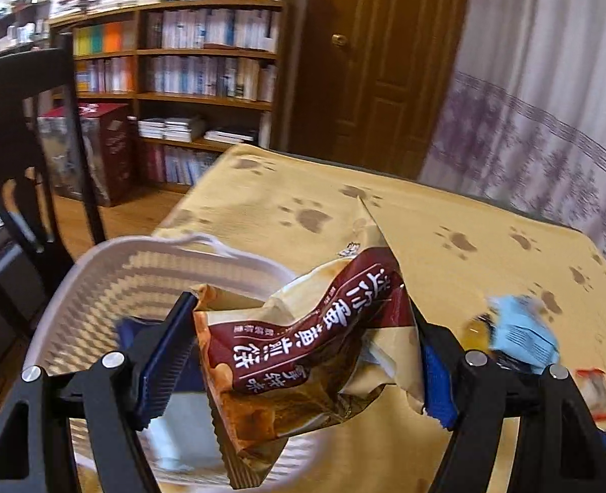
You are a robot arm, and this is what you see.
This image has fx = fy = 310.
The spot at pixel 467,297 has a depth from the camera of 13.0 inches.
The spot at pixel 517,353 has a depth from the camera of 8.8 inches.
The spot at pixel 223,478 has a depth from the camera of 5.2 inches.
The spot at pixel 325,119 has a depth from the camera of 64.0 inches.
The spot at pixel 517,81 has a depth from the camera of 34.8 inches.
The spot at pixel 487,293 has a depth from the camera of 13.3 inches.
